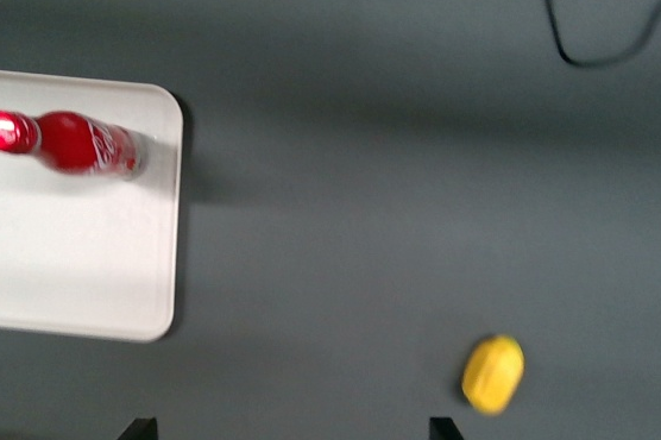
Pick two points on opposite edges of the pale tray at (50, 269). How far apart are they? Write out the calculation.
Physical size ~ 27.1 cm
Edge pixels: (46, 332), (58, 77)
Size in the image = sqrt((58 - 46)**2 + (332 - 77)**2) = 255 px
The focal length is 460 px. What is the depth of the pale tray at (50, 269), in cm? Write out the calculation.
Depth = focal length * physical size / size in the image = 460 * 27.1 / 255 = 48.9 cm
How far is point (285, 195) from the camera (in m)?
0.484
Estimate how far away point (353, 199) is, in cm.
48.6
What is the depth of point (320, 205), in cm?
48.6
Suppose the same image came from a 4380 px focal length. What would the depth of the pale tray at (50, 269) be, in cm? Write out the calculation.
Depth = focal length * physical size / size in the image = 4380 * 27.1 / 255 = 465.5 cm
